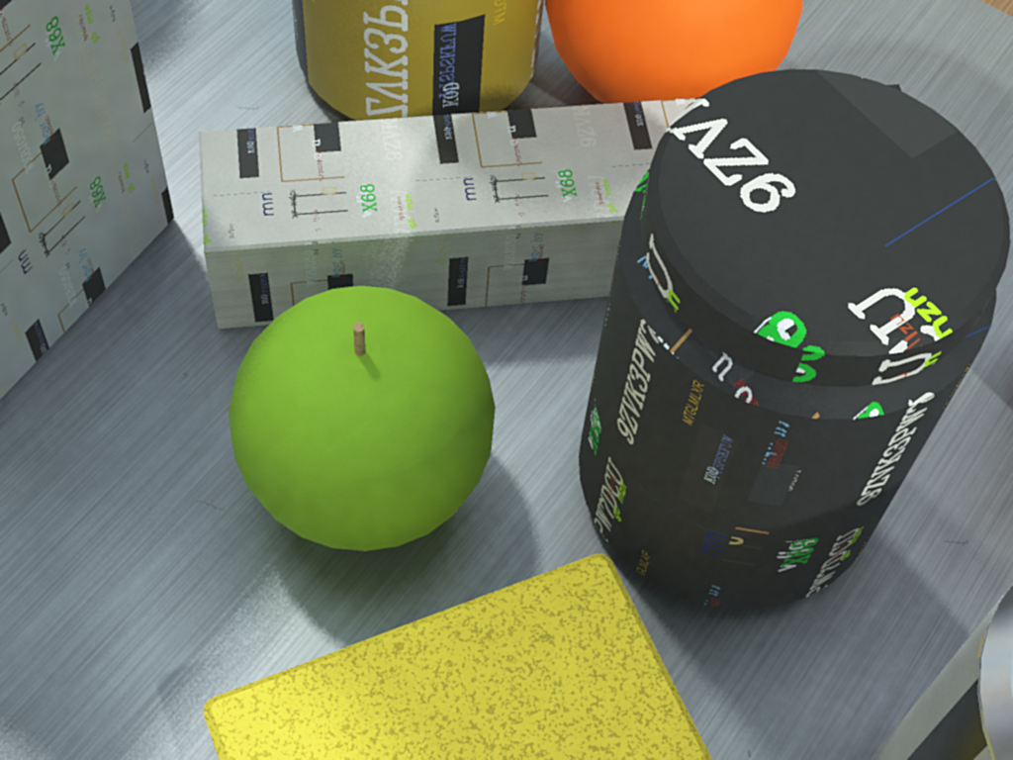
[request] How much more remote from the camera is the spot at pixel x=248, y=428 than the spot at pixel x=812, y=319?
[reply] 0.066 m.
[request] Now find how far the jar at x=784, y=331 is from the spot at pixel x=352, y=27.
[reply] 0.190 m.
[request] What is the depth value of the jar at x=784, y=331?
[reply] 0.286 m.
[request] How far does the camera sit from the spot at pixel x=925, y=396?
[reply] 0.304 m.
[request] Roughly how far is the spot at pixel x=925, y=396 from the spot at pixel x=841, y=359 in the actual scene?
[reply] 0.027 m.
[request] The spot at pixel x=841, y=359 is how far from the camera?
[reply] 0.287 m.
